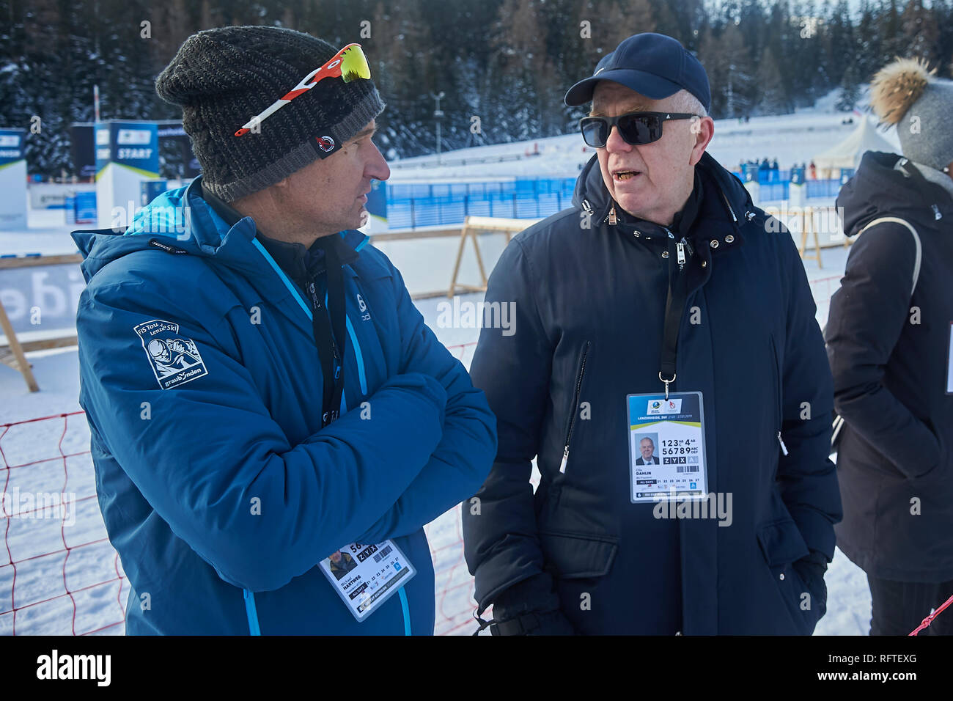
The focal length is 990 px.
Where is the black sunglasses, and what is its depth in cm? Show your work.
Pixel: (628, 127)
Edges: (582, 133), (698, 116)
Apparent size = sqrt((698 - 582)^2 + (133 - 116)^2) = 117 px
Real size: about 15.4 cm
Depth = focal length * real size / apparent size = 990 * 15.4 / 117 = 130.3 cm
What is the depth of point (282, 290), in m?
1.112
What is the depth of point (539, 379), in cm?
131.5
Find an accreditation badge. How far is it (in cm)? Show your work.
Pixel: (666, 446)
Edges: (663, 392), (669, 498)
Apparent size = sqrt((669 - 663)^2 + (498 - 392)^2) = 106 px
Real size: about 13.6 cm
Depth = focal length * real size / apparent size = 990 * 13.6 / 106 = 127.0 cm
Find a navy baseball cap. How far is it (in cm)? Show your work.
Pixel: (647, 70)
Edges: (569, 89), (702, 67)
Apparent size = sqrt((702 - 569)^2 + (89 - 67)^2) = 135 px
Real size: about 17.8 cm
Depth = focal length * real size / apparent size = 990 * 17.8 / 135 = 130.5 cm
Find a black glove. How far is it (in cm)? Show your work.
Pixel: (530, 609)
Edges: (492, 611), (561, 609)
Apparent size = sqrt((561 - 492)^2 + (611 - 609)^2) = 69 px
Real size: about 8.6 cm
Depth = focal length * real size / apparent size = 990 * 8.6 / 69 = 123.4 cm
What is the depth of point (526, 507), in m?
1.314
